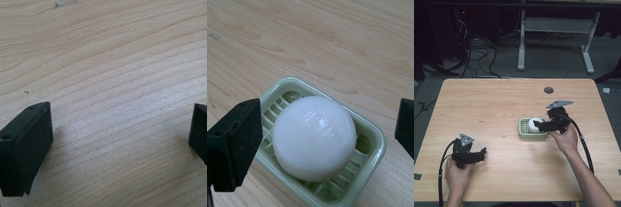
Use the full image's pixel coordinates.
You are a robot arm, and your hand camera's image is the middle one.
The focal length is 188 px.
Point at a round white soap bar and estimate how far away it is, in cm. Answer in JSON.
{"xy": [315, 136], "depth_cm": 13.6}
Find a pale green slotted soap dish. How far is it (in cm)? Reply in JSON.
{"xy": [370, 161], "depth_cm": 14.4}
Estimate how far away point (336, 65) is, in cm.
24.1
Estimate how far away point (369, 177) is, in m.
0.140
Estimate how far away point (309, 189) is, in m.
0.143
